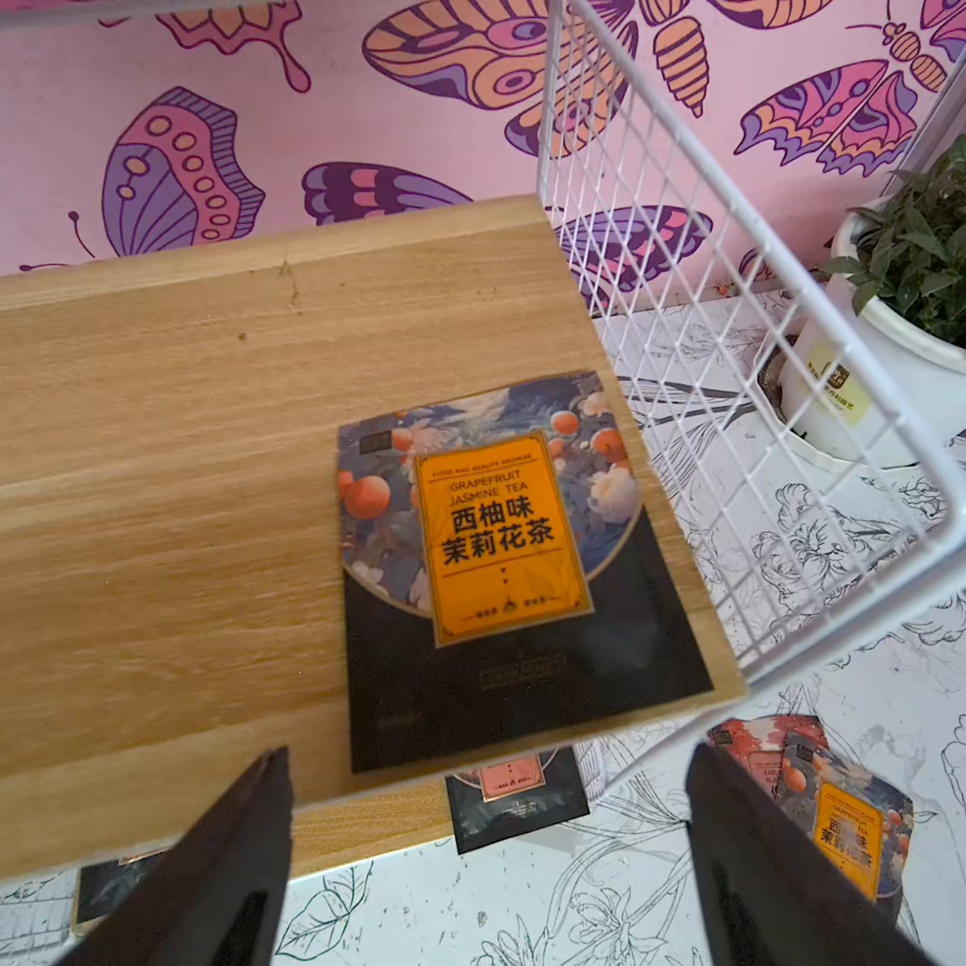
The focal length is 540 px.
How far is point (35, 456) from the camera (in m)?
0.161
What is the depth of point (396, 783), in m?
0.114
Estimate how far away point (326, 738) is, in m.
0.119
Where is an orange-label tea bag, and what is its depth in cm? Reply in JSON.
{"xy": [506, 575], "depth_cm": 13.5}
